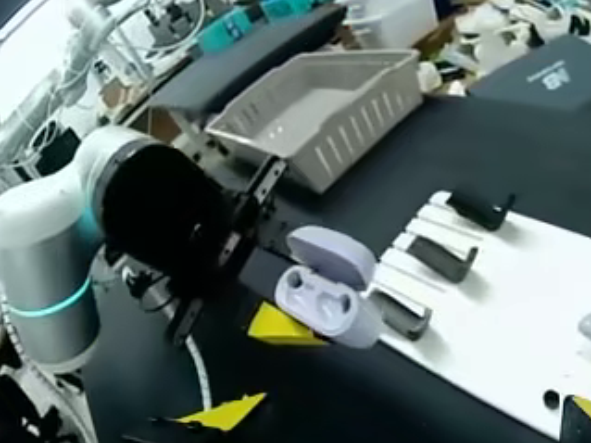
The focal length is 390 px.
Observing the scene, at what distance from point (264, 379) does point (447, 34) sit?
180.6 cm

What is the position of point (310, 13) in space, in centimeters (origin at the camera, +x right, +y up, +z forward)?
(0.5, 91.0, 156.5)

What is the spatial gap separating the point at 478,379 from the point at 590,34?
90.9 cm

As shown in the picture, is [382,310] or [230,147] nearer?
[382,310]

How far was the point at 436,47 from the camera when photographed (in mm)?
1603

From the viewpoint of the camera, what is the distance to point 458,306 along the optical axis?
28.2 centimetres

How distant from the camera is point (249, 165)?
0.69 m

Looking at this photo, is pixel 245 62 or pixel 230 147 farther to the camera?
pixel 245 62

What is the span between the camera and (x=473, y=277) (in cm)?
29.2

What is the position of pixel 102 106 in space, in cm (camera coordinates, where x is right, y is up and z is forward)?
(-182.7, 103.7, 317.6)

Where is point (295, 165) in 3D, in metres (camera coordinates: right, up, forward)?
(-0.002, 0.066, 0.467)

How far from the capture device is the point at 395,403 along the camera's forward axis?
26.7 centimetres

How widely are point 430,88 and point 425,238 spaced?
0.83 metres

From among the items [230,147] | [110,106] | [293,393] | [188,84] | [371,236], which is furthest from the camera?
[110,106]

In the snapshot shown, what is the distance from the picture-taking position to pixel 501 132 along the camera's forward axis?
405 mm

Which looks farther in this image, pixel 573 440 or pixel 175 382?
pixel 175 382

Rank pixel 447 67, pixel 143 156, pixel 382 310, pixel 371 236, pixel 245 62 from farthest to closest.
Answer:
1. pixel 245 62
2. pixel 447 67
3. pixel 371 236
4. pixel 382 310
5. pixel 143 156

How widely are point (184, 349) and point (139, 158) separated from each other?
313mm

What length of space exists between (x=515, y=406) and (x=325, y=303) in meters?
0.16

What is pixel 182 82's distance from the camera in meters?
1.98

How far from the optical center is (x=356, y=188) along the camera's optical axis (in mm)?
473

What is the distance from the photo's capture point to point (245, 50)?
5.291 feet

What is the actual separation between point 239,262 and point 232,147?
1.524 feet
